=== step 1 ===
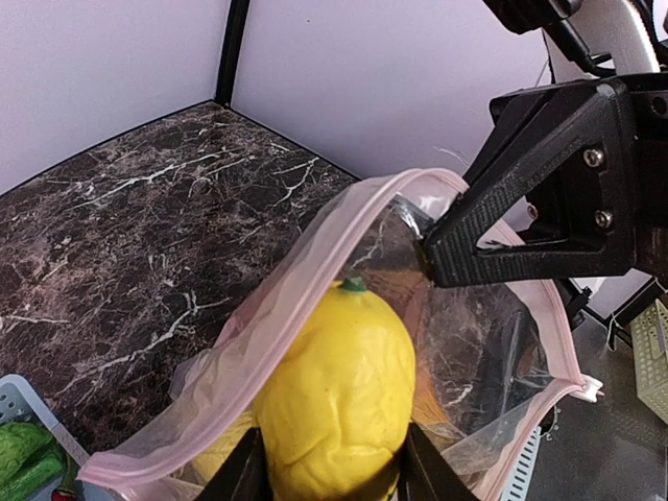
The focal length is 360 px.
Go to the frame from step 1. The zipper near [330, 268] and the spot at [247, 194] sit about 484 mm from each other.
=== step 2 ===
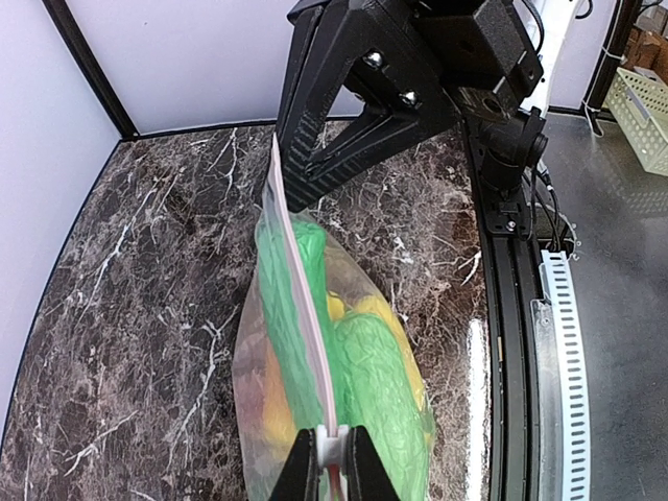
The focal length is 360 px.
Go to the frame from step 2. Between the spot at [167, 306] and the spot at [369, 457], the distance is 447 mm.
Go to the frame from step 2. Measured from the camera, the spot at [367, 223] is 484 mm away.
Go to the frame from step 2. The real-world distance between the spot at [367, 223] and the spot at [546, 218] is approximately 263 mm.
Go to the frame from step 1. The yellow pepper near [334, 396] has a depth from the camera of 72 mm.
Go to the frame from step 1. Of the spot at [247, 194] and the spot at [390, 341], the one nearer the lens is the spot at [390, 341].
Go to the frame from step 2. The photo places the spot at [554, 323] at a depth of 369 mm.
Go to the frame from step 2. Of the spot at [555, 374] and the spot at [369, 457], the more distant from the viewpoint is the spot at [555, 374].
